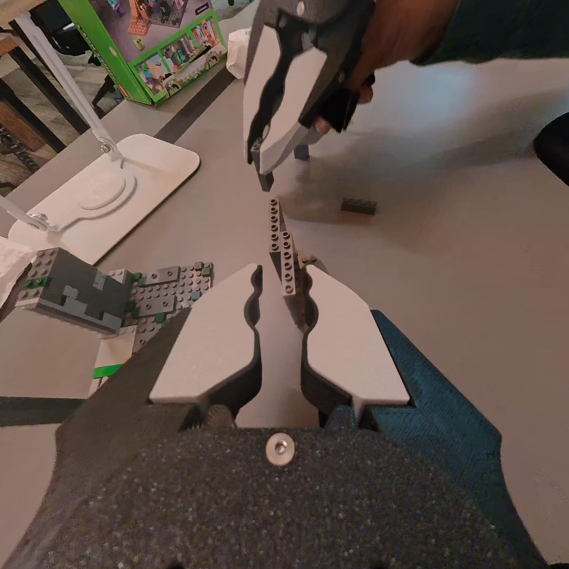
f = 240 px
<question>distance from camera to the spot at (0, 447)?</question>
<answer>18.7 centimetres</answer>
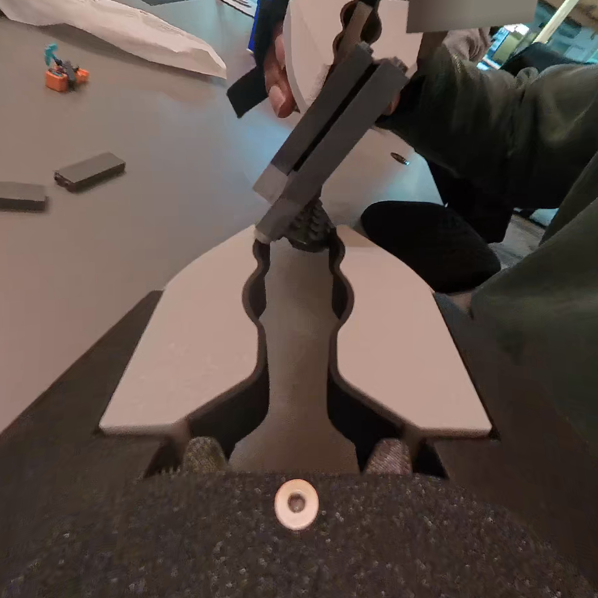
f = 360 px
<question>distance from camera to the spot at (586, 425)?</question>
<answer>20.3 centimetres</answer>
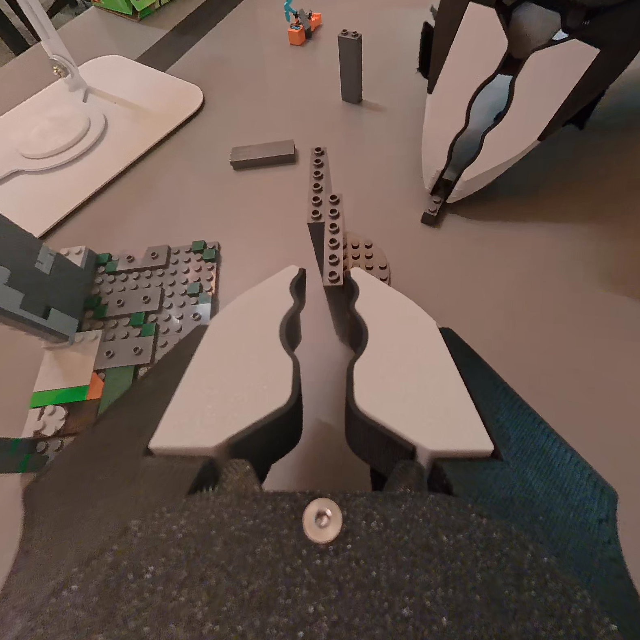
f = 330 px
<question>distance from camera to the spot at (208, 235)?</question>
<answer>22.5 centimetres</answer>
